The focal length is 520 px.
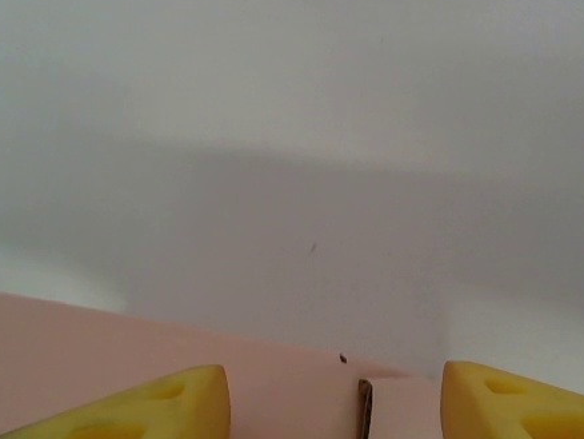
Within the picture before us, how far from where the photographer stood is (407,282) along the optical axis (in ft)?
0.66

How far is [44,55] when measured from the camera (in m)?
0.32

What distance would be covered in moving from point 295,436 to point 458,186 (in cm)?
13.1

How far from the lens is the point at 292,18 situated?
25.2 centimetres

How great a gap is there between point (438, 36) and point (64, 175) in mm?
206

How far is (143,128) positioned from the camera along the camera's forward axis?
0.897 ft

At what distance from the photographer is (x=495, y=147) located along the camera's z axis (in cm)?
19.9

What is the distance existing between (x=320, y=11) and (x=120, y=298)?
16.7 centimetres

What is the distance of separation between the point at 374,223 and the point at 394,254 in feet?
0.05

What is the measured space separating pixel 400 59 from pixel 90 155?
0.17 meters

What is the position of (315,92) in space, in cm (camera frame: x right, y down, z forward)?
(1.1, -5.8, 23.7)

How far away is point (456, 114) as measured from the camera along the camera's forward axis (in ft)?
0.68

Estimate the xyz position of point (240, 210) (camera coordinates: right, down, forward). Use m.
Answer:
(-0.023, -0.005, 0.239)

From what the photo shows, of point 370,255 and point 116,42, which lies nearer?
point 370,255

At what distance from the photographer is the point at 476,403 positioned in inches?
2.94

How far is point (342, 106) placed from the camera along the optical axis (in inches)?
9.07

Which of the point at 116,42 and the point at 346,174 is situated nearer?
the point at 346,174

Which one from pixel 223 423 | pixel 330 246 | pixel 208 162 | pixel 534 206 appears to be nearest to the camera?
pixel 223 423

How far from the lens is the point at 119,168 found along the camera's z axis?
0.27m

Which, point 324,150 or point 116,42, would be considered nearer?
point 324,150

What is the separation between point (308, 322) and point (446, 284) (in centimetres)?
5.7

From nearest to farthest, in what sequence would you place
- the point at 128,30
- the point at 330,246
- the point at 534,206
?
the point at 534,206
the point at 330,246
the point at 128,30

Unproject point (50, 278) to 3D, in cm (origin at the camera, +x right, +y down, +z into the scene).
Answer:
(-12.3, 3.0, 27.6)
